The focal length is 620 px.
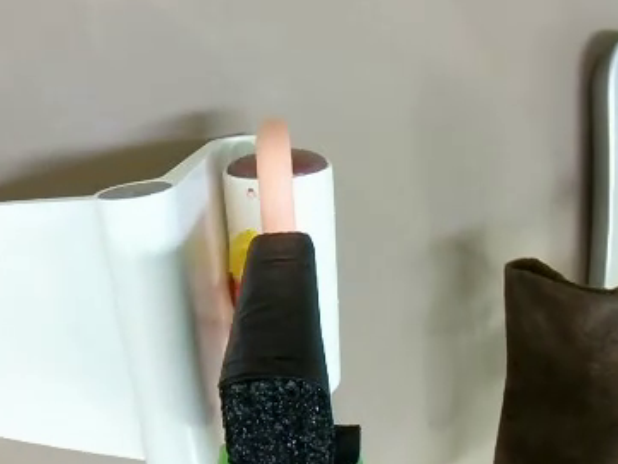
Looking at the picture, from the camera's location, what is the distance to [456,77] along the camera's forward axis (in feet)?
1.16

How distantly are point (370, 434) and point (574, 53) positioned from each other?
30.5 cm

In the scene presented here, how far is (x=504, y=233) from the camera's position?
404 mm

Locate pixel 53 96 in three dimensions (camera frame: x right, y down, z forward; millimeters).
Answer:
(-100, -56, 230)

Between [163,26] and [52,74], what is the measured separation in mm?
52

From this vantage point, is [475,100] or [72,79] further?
[475,100]

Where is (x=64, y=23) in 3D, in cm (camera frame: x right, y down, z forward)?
(-9.5, -8.5, 22.6)

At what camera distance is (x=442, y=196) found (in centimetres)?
36.3

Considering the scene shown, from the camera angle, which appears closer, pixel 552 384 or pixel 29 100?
pixel 29 100

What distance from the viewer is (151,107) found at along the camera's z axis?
0.26 metres

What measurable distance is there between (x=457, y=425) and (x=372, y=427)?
0.09 metres

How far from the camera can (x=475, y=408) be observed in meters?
0.43

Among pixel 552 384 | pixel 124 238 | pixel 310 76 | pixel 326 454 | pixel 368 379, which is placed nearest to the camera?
pixel 326 454

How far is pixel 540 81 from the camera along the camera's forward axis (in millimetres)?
400

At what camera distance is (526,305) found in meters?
0.33

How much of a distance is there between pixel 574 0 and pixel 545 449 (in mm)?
311

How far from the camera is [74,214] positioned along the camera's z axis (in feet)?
0.63

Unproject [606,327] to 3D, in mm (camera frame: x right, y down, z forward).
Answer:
(156, 47, 297)

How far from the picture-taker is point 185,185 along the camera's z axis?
18.2 cm

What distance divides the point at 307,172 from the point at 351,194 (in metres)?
0.11

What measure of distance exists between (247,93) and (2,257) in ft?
0.44

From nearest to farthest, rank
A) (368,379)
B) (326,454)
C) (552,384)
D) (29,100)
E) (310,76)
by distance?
(326,454), (29,100), (310,76), (552,384), (368,379)
